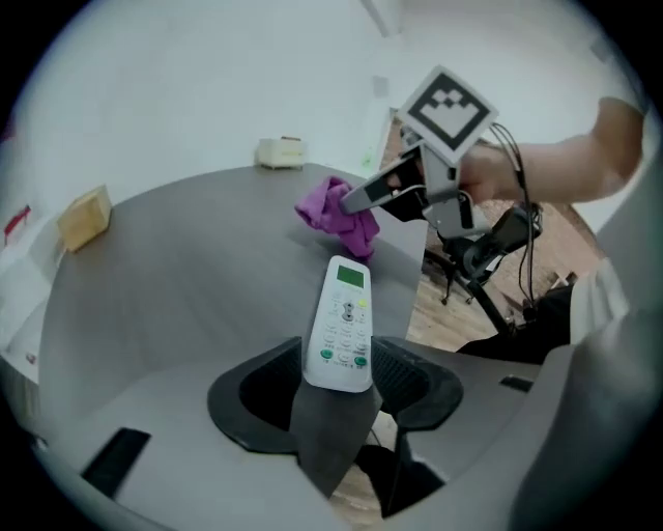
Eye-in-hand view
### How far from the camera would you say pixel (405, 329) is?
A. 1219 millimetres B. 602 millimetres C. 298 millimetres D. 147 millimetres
D

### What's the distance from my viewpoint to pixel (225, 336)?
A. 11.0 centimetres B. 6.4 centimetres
A

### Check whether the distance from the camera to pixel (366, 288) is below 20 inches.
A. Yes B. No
A

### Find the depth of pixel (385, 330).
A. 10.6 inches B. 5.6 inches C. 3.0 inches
B

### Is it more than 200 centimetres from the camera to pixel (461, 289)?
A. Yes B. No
B

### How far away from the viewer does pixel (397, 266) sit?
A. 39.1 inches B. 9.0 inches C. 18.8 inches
B

